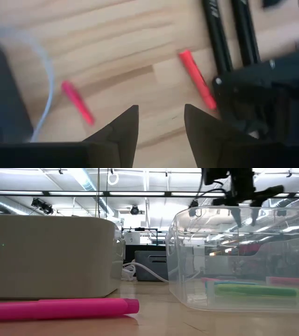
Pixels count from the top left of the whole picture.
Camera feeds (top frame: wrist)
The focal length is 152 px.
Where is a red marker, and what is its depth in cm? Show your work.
Location: (197, 80)
Edges: (183, 51), (212, 109)
Size in the image = √((212 − 183)² + (109 − 51)²) = 65 px
Actual size ≈ 12.1 cm
Distance = focal length × actual size ÷ size in the image = 152 × 12.1 ÷ 65 = 28.3 cm
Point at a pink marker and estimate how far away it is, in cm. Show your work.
Location: (77, 102)
Edges: (63, 81), (93, 123)
Size in the image = √((93 − 63)² + (123 − 81)²) = 52 px
Actual size ≈ 8.9 cm
Distance = focal length × actual size ÷ size in the image = 152 × 8.9 ÷ 52 = 26.0 cm
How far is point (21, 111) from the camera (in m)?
0.25
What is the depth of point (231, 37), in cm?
28.2
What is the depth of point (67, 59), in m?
0.26
